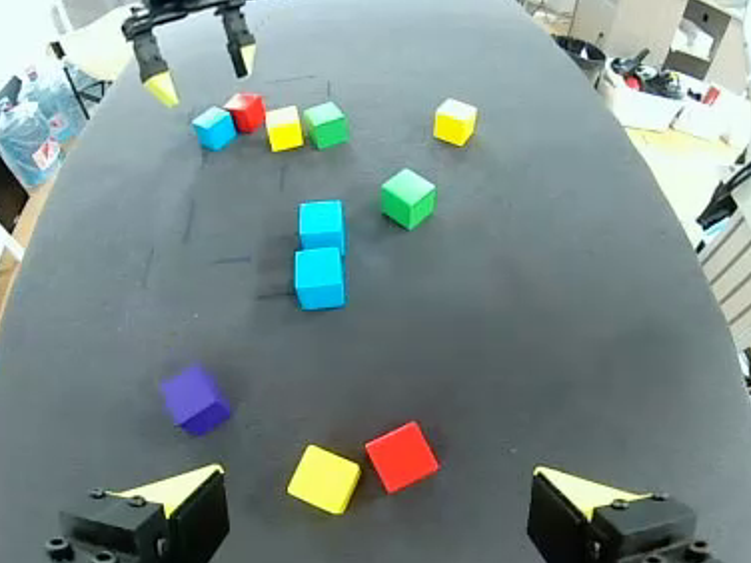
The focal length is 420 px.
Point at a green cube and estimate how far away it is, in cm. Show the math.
Pixel: (408, 196)
Edge pixels: (389, 217), (426, 180)
Size in pixels = sqrt((426 - 389)**2 + (217 - 180)**2) = 52 px
True size ~ 4.0 cm
Distance = focal length * true size / size in pixels = 420 * 4.0 / 52 = 32.3 cm
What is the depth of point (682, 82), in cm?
145.8
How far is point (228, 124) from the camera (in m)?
0.37
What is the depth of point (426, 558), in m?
0.22
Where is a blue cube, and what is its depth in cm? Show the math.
Pixel: (320, 270)
Edge pixels: (319, 248), (319, 308)
Size in pixels = 308 - 248 = 60 px
True size ~ 4.0 cm
Distance = focal length * true size / size in pixels = 420 * 4.0 / 60 = 28.0 cm
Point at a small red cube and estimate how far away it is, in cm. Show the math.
Pixel: (404, 460)
Edge pixels: (375, 470), (429, 443)
Size in pixels = sqrt((429 - 375)**2 + (470 - 443)**2) = 60 px
True size ~ 3.2 cm
Distance = focal length * true size / size in pixels = 420 * 3.2 / 60 = 22.4 cm
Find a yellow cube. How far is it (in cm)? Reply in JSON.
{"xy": [324, 480], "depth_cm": 21.2}
